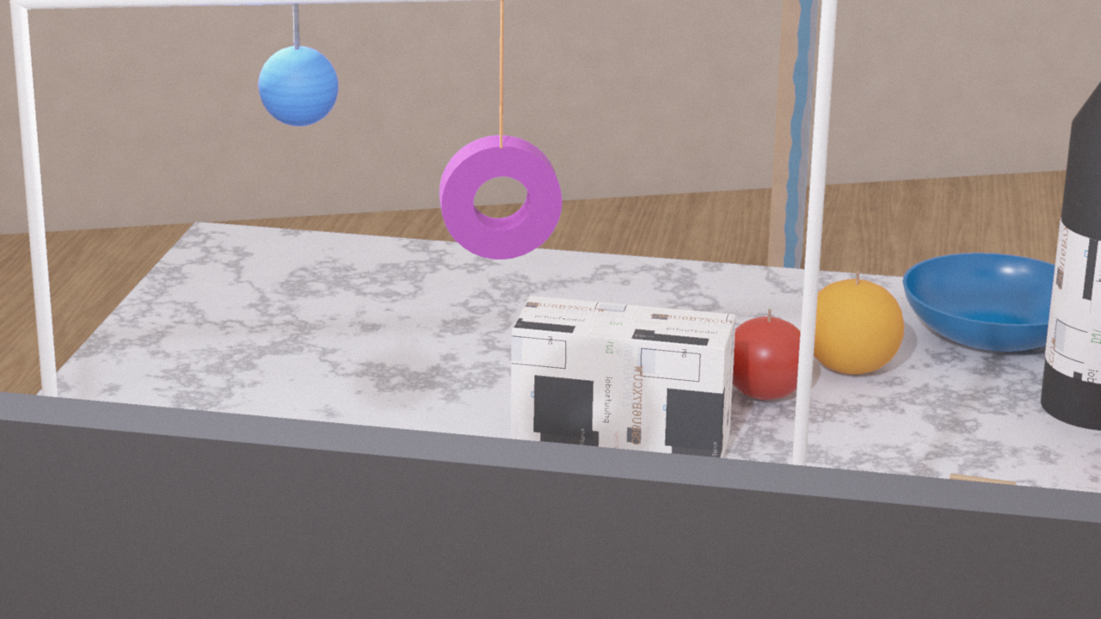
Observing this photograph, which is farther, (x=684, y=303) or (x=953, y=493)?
(x=684, y=303)

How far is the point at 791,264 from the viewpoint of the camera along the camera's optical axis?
4378 mm

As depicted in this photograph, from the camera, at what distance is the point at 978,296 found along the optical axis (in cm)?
192.4

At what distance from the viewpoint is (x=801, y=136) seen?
14.018ft

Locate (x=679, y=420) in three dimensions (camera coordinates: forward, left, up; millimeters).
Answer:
(1620, -95, -82)

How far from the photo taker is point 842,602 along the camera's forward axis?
69.1 cm

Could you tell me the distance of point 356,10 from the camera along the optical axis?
4507 mm

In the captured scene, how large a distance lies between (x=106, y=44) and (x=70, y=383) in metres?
2.777

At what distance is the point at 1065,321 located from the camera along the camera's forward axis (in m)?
1.695

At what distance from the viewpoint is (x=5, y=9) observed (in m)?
4.355

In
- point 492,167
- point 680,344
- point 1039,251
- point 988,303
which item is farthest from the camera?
point 1039,251

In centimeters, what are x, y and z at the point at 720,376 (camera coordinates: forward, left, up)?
(160.0, -12.3, -4.9)

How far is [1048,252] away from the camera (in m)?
4.526

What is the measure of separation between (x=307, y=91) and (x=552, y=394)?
1.692ft

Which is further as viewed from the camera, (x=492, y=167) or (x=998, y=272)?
(x=998, y=272)

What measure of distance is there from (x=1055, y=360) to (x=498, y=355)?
0.449 meters

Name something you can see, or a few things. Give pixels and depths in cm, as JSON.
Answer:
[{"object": "ball", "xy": [298, 86], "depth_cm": 116.5}, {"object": "box", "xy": [622, 376], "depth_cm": 161.6}]

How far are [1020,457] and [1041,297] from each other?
0.934 feet
